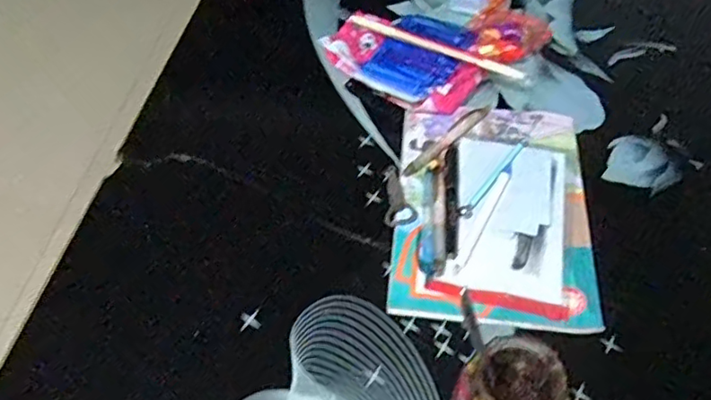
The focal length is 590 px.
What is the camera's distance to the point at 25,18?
5.404ft

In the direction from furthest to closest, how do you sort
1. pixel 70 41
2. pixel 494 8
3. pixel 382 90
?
pixel 70 41
pixel 494 8
pixel 382 90

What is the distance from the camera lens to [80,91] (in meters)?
1.732

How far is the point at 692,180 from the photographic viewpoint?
619mm

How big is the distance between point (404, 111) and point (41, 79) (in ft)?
4.454

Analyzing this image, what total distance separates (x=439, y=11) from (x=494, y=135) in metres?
0.229

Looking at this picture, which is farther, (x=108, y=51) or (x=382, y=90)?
(x=108, y=51)

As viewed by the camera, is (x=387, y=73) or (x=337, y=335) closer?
(x=337, y=335)

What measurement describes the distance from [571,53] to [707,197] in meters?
0.237

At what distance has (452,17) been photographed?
30.43 inches

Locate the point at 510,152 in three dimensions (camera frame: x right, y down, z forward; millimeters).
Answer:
(163, -50, 622)

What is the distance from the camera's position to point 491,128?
0.648 m

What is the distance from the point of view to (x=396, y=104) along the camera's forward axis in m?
0.669

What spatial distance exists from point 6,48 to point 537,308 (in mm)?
1597

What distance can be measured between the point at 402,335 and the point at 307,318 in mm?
85

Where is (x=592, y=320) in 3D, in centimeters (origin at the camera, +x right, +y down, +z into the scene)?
(20.5, 10.5, 51.3)

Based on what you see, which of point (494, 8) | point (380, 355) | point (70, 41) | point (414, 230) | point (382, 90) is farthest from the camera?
point (70, 41)

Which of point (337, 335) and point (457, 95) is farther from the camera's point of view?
point (457, 95)

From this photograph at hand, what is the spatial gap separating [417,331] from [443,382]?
4.8cm

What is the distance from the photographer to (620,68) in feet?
2.366

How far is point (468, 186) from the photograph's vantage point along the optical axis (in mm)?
593

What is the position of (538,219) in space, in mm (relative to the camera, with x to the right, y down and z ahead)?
(175, 19, 568)

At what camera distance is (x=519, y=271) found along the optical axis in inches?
21.35
